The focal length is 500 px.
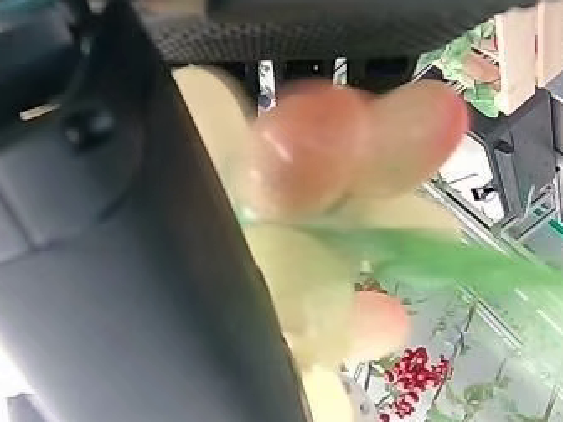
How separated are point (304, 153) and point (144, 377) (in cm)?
5.2

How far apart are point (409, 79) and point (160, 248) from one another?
73mm

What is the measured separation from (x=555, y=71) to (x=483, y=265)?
2.967ft

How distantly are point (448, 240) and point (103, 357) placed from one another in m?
0.078

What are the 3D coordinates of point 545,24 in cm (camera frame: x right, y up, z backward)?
(37.3, 26.8, -75.3)

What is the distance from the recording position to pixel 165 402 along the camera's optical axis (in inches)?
2.42

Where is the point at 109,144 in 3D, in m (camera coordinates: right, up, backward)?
(-0.017, 0.007, -0.048)

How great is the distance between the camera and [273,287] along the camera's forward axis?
96 mm

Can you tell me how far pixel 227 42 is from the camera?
77 millimetres

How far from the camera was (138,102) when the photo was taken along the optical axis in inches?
2.03

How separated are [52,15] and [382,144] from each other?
2.56 inches

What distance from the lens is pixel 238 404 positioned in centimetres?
6.6

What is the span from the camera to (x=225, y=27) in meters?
0.070

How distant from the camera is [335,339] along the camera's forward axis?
0.354ft

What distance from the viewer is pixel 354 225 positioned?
0.340 feet

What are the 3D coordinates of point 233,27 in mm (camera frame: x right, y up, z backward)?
(-7, 26, -69)

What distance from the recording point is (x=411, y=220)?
106 millimetres

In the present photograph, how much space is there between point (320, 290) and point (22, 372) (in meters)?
0.060
